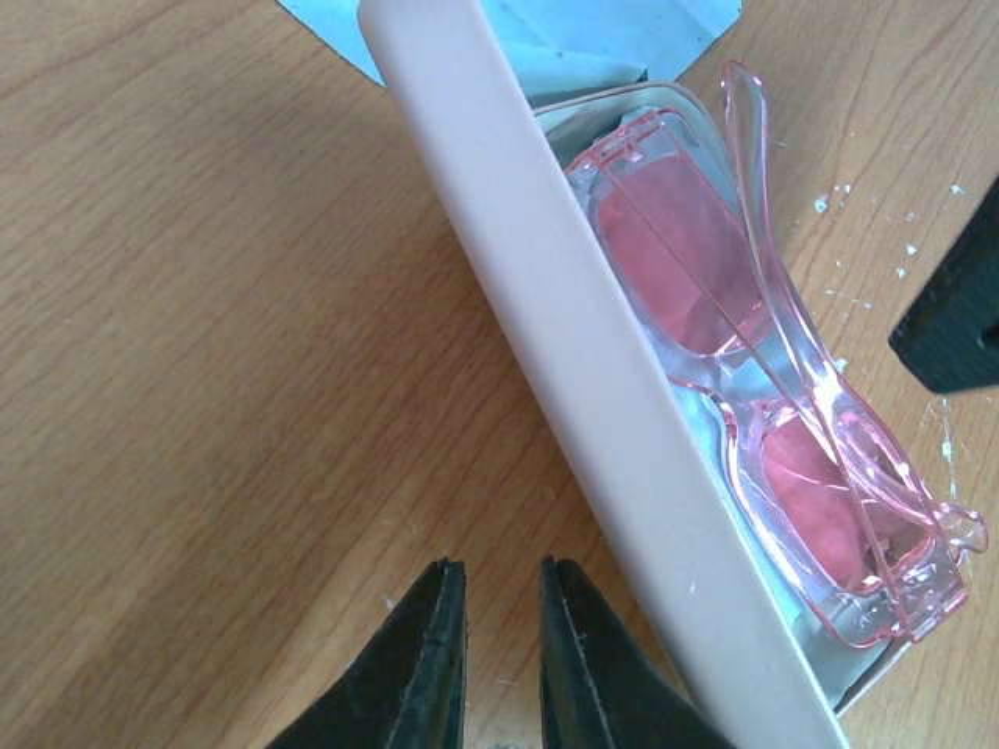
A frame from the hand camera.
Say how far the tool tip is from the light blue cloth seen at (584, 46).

~158 mm

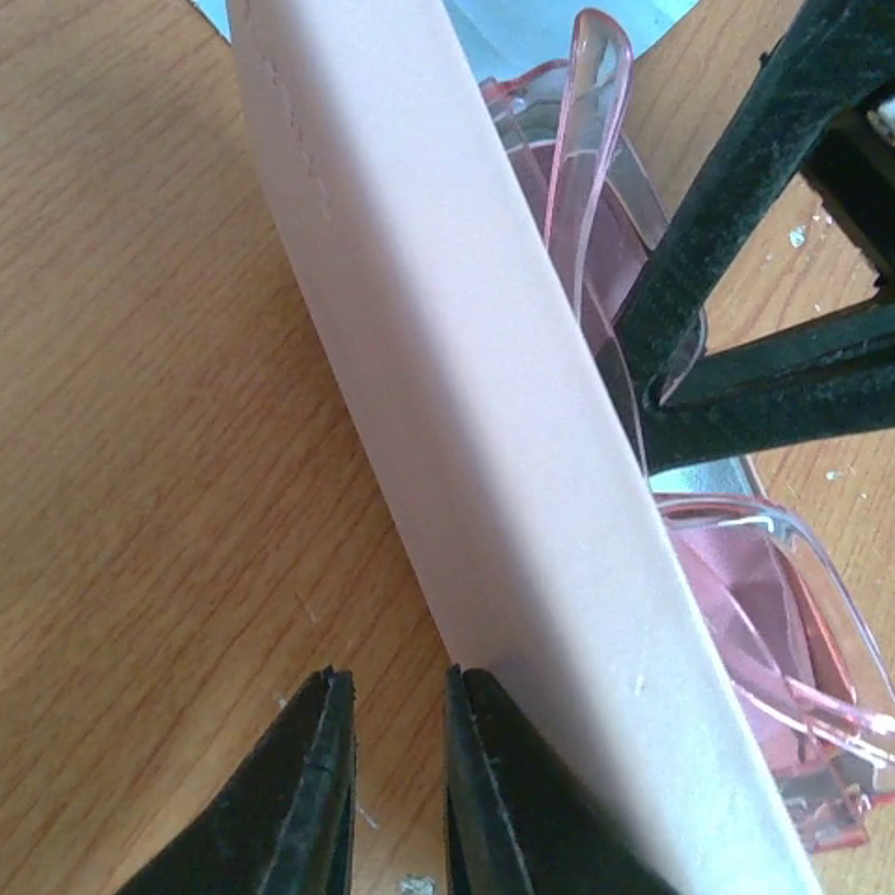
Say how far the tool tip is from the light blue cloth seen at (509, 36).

~161 mm

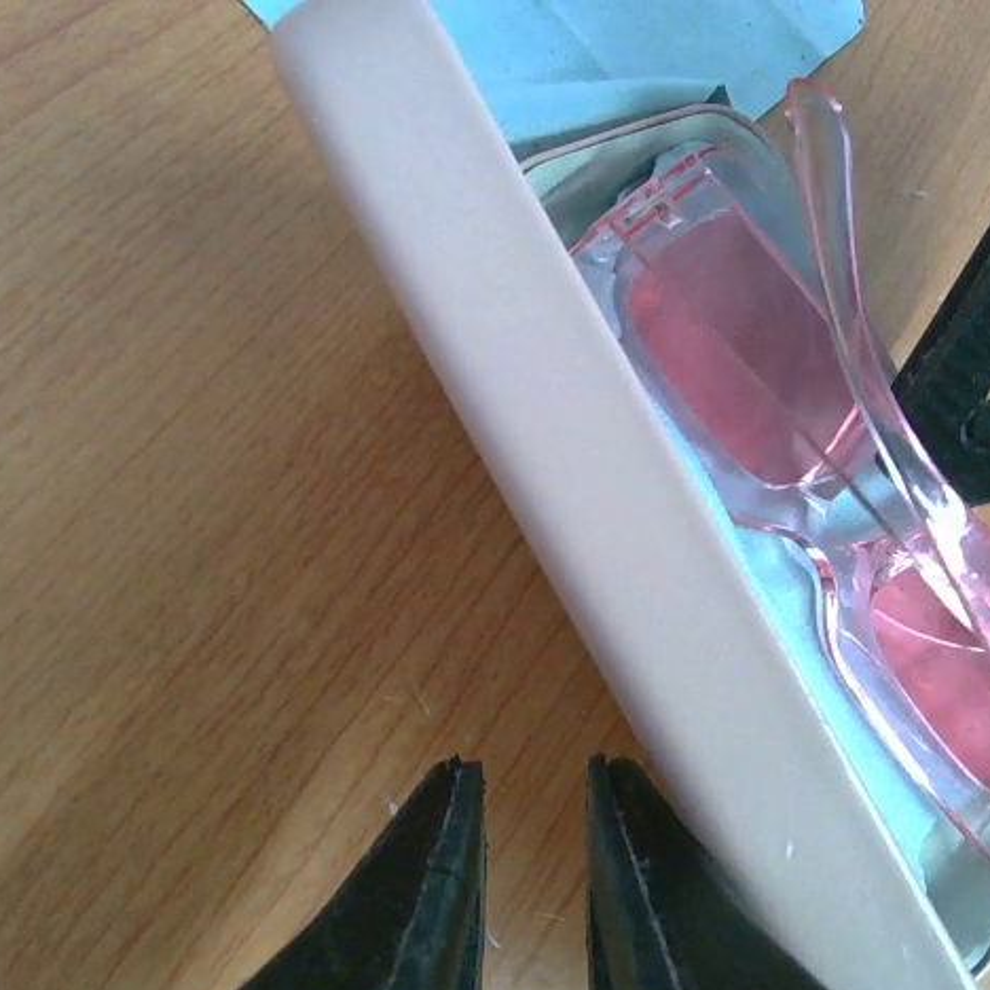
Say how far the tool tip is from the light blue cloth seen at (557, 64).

~146 mm

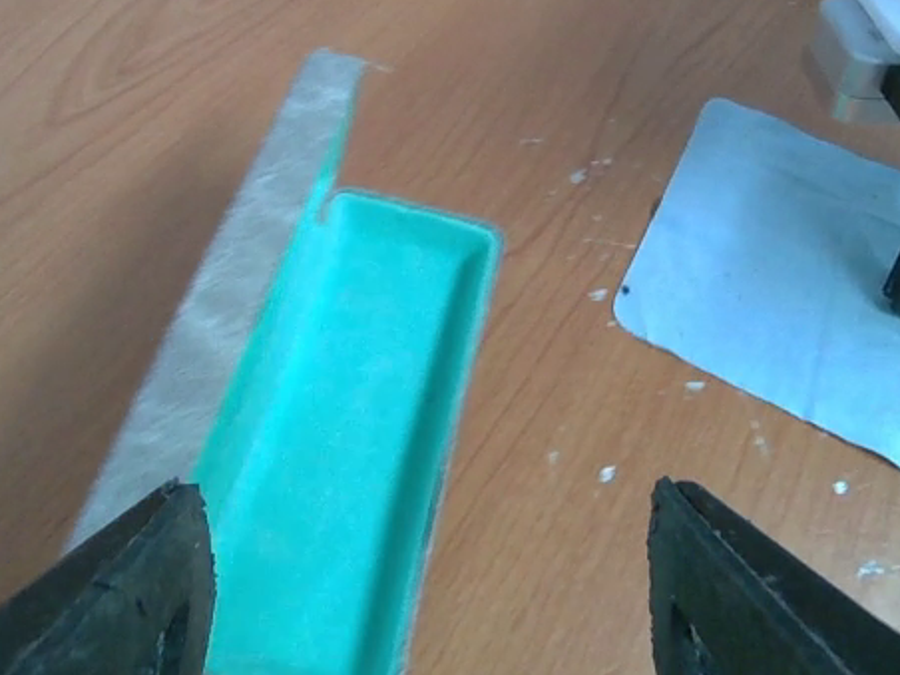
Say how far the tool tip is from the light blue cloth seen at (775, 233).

~266 mm

